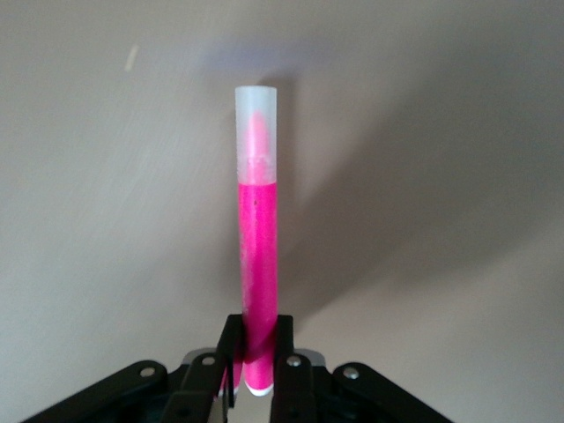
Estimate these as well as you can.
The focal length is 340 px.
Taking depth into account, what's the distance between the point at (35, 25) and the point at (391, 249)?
~180 mm.
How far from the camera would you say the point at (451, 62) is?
~137 mm.
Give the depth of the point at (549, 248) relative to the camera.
~164 mm.
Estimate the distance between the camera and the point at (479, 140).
~147 mm.
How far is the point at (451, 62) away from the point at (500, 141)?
~41 mm.
